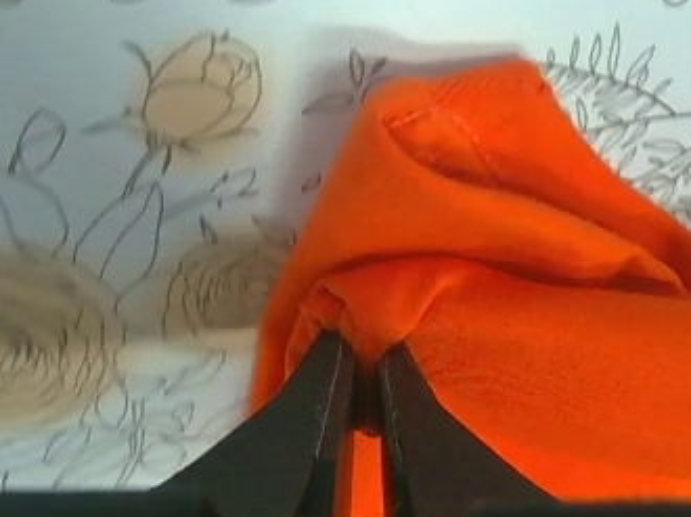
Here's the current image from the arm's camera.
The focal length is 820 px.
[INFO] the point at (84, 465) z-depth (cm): 16.1
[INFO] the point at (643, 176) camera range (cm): 16.3
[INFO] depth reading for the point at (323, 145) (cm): 13.6
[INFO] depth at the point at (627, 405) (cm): 16.3
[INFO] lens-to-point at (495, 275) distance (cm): 15.5
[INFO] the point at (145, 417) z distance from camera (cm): 15.9
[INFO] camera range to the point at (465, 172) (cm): 14.7
